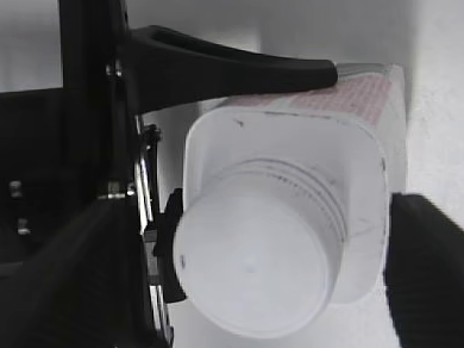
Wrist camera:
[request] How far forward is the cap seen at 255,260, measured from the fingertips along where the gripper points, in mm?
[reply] 7
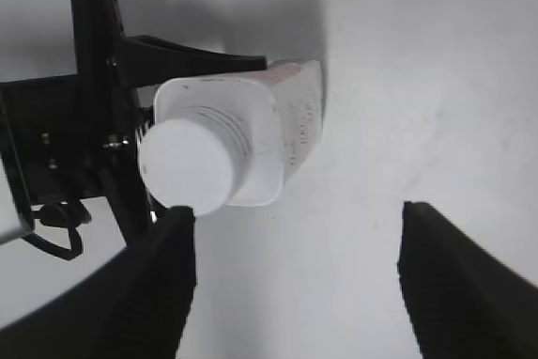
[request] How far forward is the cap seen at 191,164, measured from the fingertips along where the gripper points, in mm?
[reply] 53
